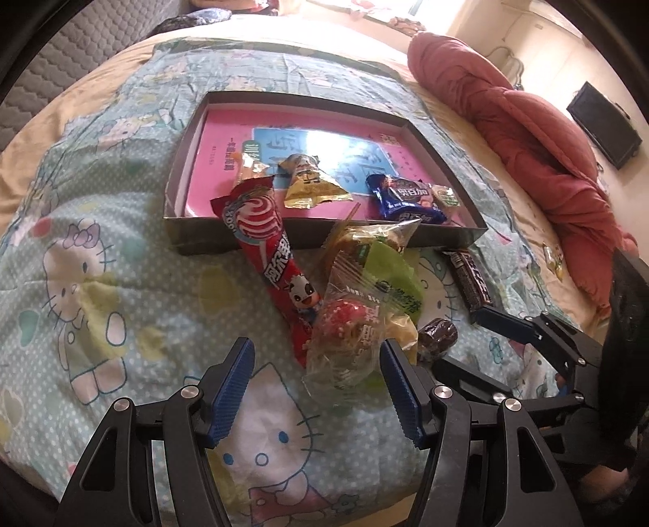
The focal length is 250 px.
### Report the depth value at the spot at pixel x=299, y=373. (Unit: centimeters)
Its depth is about 14.0 centimeters.

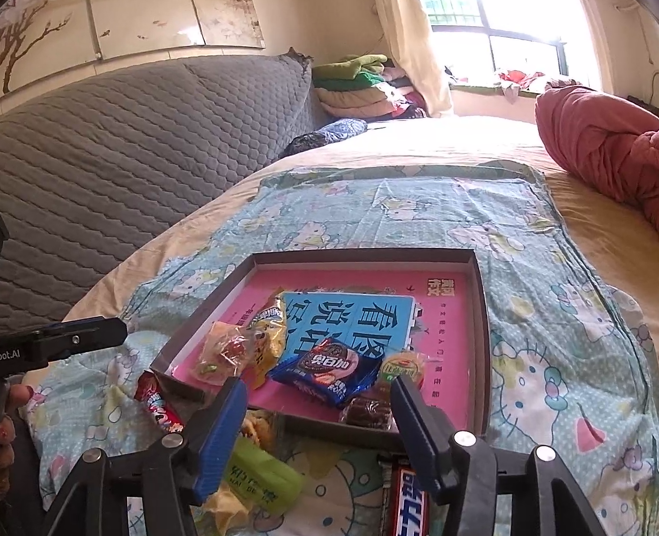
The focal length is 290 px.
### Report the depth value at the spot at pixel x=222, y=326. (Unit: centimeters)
Its depth is about 29.8 centimeters.

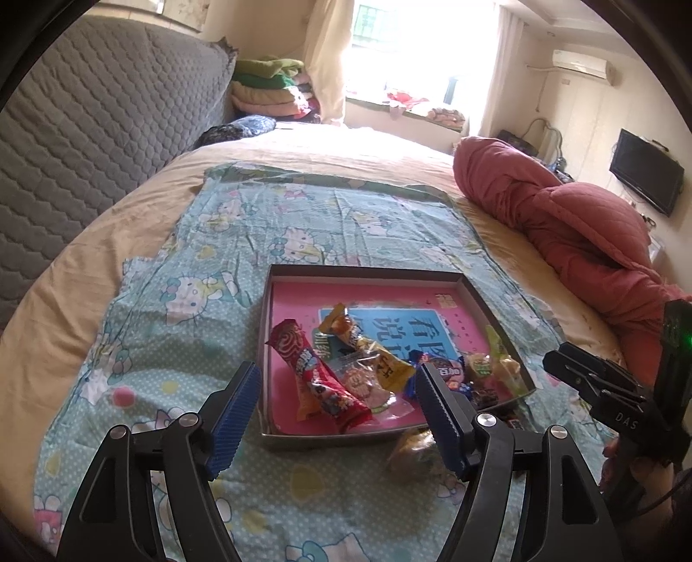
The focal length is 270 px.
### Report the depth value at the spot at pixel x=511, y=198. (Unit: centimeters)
Its depth is about 67.8 centimeters.

